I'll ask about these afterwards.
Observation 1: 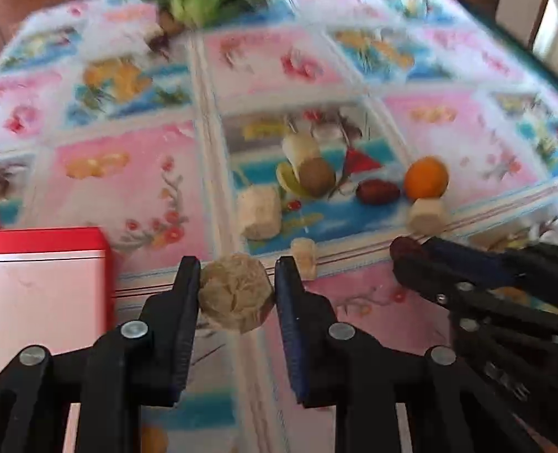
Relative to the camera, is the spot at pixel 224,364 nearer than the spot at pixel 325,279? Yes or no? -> yes
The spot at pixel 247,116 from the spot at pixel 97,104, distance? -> approximately 139 millimeters
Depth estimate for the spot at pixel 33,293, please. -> approximately 158 millimeters
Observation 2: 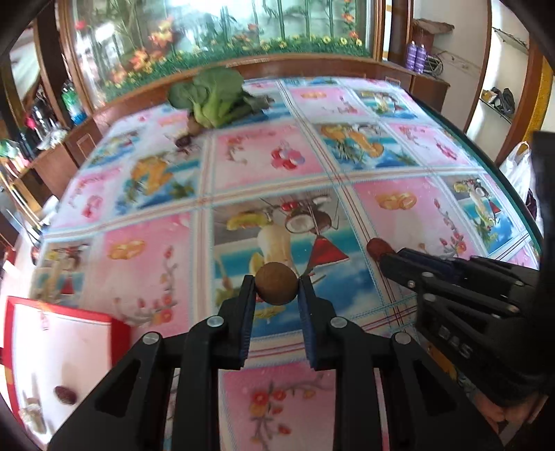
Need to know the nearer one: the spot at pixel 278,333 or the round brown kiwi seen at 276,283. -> the round brown kiwi seen at 276,283
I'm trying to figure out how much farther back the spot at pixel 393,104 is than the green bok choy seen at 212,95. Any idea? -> approximately 88 millimeters
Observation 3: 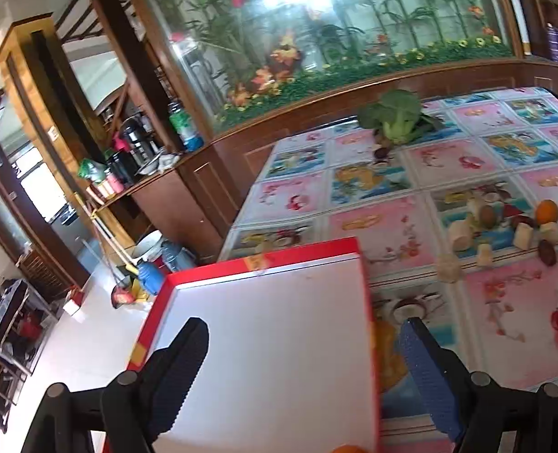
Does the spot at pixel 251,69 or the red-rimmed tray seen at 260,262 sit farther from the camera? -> the spot at pixel 251,69
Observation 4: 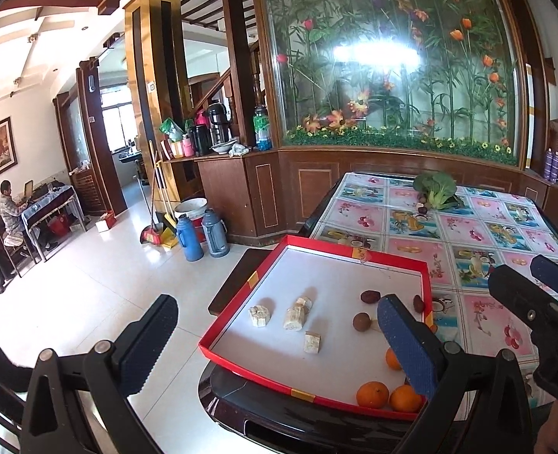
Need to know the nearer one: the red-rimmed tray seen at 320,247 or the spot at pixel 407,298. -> the spot at pixel 407,298
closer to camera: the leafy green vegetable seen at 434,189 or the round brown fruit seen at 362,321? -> the round brown fruit
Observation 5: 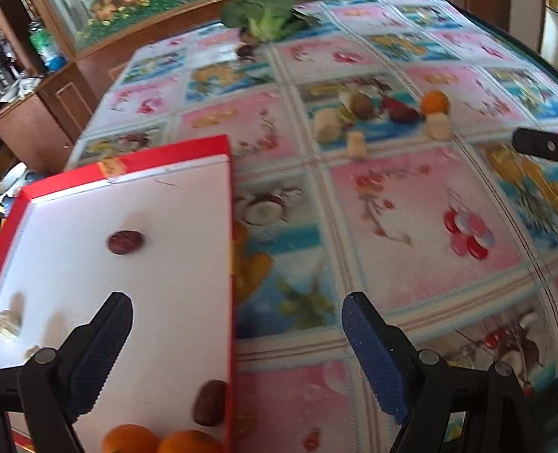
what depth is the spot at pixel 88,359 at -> approximately 65 millimeters
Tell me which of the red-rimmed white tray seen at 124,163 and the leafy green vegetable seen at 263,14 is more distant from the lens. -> the leafy green vegetable
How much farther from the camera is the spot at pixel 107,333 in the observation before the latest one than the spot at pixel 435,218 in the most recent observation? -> 883 millimeters
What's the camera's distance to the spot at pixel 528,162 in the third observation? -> approximately 276 millimeters
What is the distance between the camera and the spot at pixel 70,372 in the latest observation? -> approximately 56 millimeters
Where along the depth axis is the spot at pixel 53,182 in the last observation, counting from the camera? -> approximately 242 millimeters
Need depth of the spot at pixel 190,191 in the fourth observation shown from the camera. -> approximately 2030 millimeters
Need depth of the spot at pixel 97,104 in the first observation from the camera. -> approximately 257 millimeters
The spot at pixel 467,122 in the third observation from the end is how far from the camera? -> approximately 432 millimeters
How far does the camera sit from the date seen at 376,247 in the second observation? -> approximately 149 millimeters
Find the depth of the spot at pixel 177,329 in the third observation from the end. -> approximately 300 millimeters
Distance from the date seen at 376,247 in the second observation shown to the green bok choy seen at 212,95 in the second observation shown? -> approximately 291 millimeters
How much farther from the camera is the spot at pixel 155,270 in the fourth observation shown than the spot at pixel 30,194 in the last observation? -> 1383 millimeters
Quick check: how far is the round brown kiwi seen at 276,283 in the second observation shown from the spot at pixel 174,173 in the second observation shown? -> approximately 206 millimeters
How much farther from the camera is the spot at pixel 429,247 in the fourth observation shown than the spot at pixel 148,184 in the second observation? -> 170 millimeters
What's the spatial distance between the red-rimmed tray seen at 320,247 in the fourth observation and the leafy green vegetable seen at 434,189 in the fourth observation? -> approximately 373 millimeters
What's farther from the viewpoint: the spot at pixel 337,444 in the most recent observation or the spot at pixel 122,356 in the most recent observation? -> the spot at pixel 122,356 in the most recent observation
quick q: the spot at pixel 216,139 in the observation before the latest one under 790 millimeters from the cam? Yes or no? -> no
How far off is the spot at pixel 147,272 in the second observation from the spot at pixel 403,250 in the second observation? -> approximately 212 millimeters
